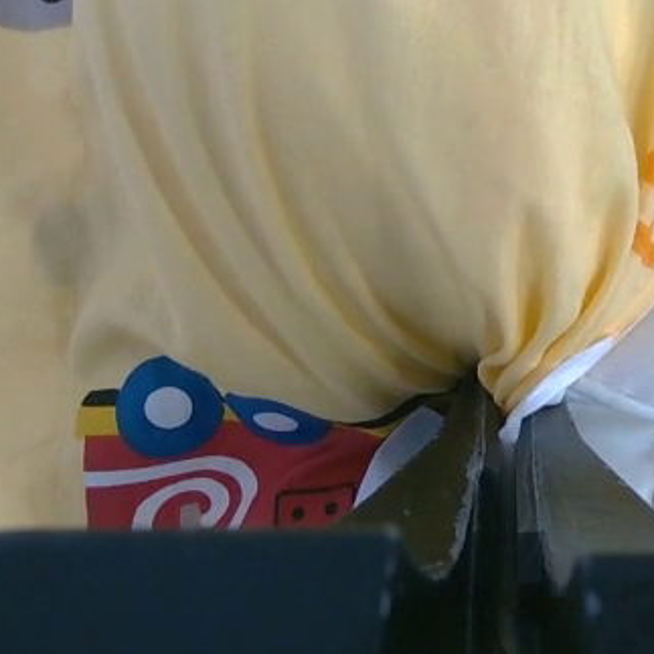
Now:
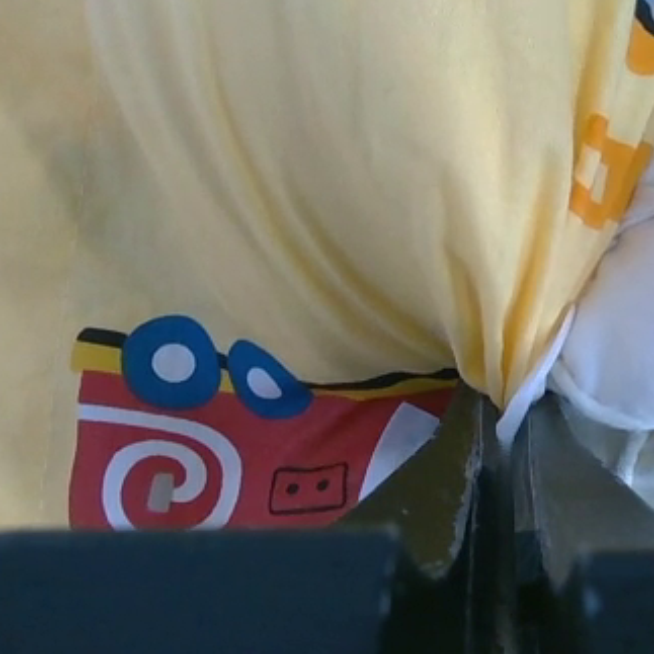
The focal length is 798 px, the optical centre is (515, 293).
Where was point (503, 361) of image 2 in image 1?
moved
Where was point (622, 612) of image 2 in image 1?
on the gripper
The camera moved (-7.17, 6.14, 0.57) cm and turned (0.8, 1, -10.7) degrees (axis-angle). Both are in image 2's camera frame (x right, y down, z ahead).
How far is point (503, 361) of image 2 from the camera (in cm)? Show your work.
In image 1: it moved, so can't triangulate
Estimated depth ≈ 11.7 cm
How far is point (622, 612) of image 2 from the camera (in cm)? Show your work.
In image 1: it moves with the camera, so can't triangulate
Estimated depth ≈ 3.3 cm
